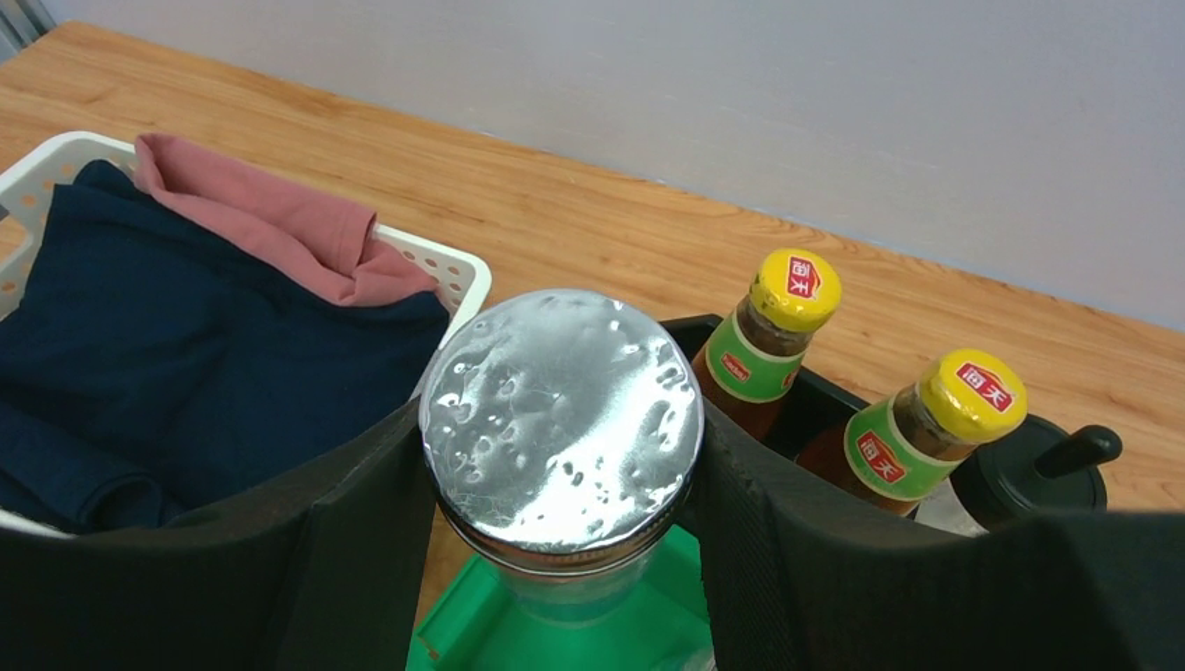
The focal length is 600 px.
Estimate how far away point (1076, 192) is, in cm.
41.9
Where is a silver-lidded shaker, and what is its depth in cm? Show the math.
Location: (561, 406)
Edges: (465, 324), (658, 540)
Size in pixels = √((658 − 465)² + (540 − 324)²) = 290 px
True size ≈ 5.8 cm
Depth = focal length × true size / size in pixels = 600 × 5.8 / 290 = 12.0 cm
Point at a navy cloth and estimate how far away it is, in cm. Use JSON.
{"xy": [199, 373], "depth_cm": 33.0}
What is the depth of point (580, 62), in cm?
44.9
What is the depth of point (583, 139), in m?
0.506
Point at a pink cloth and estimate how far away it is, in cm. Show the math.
Location: (298, 227)
Edges: (144, 135), (413, 292)
Size in pixels = √((413 − 144)² + (292 − 135)²) = 311 px
True size ≈ 18.7 cm
Depth = focal length × true size / size in pixels = 600 × 18.7 / 311 = 36.1 cm
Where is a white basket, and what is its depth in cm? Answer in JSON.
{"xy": [46, 168], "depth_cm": 36.4}
